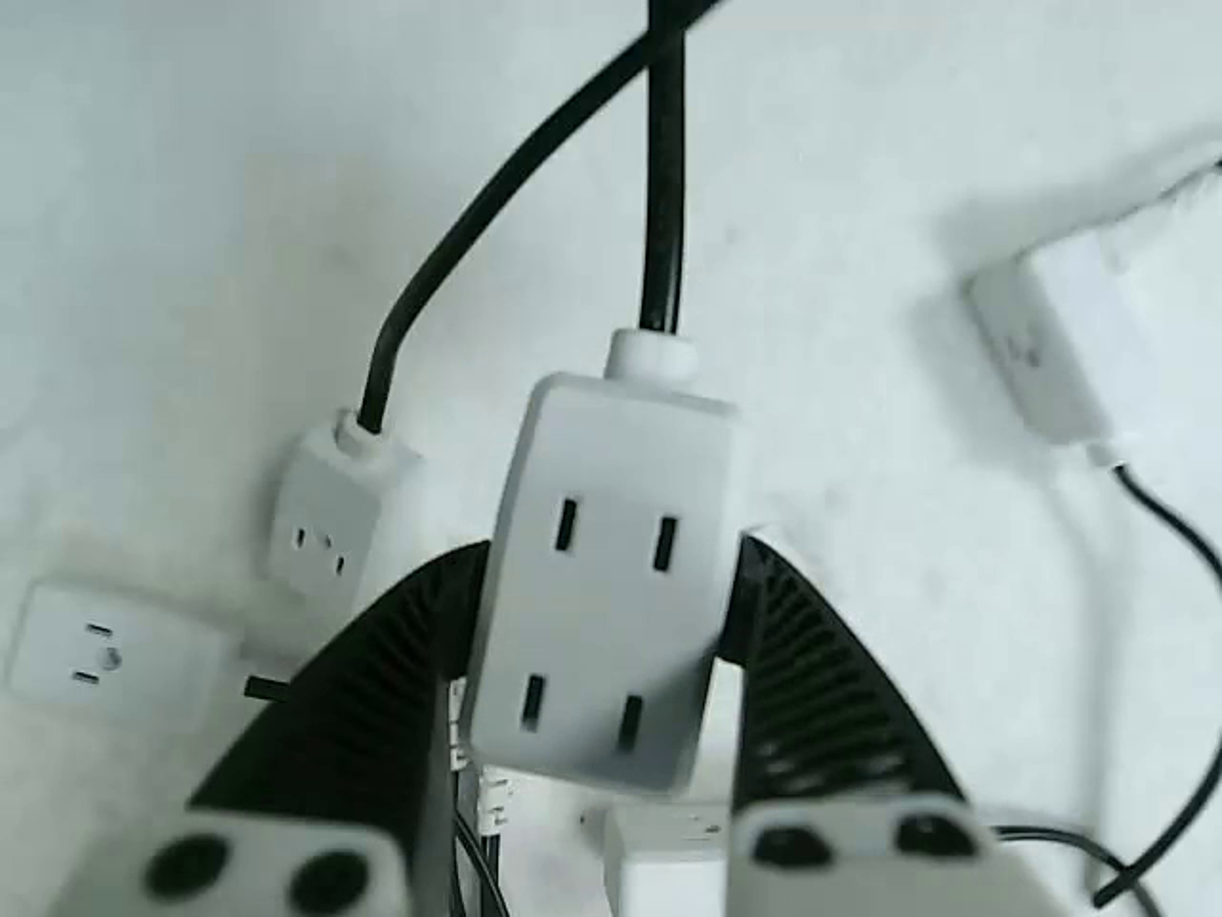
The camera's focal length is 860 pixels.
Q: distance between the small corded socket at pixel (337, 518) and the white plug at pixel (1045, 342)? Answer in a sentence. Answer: The small corded socket at pixel (337, 518) and the white plug are 18.0 cm apart.
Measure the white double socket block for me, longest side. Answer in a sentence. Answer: Along its longest axis, the white double socket block measures 6.2 cm.
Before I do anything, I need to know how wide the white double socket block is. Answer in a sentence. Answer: Edge to edge, the white double socket block spans 3.3 cm.
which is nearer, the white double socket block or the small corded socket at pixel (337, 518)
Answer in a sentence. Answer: In the depth comparison of the white double socket block and the small corded socket at pixel (337, 518), the closer one is the white double socket block.
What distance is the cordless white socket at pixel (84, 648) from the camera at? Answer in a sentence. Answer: The cordless white socket at pixel (84, 648) has a depth from the camera of 21.3 cm.
